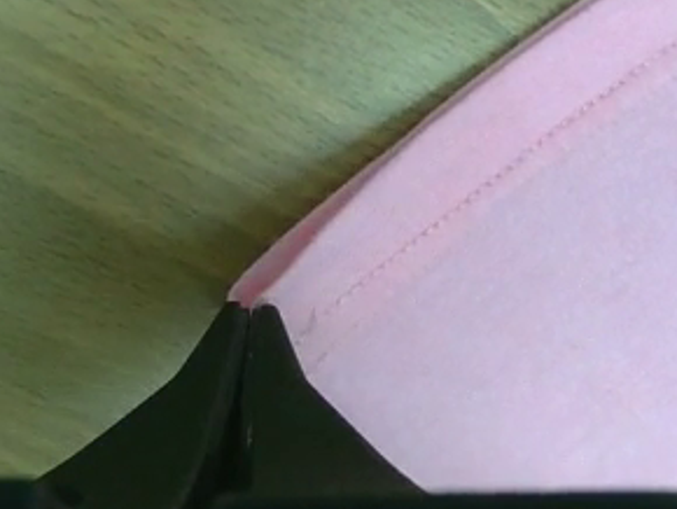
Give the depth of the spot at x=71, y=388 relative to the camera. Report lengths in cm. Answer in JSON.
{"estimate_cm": 16.7}
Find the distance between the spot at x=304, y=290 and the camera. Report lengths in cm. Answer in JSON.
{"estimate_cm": 17.1}
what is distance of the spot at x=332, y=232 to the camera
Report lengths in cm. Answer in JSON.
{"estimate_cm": 17.0}
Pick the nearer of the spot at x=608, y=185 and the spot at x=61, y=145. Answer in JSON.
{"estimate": "spot at x=61, y=145"}
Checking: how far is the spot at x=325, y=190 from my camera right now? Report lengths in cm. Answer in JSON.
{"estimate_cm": 16.9}
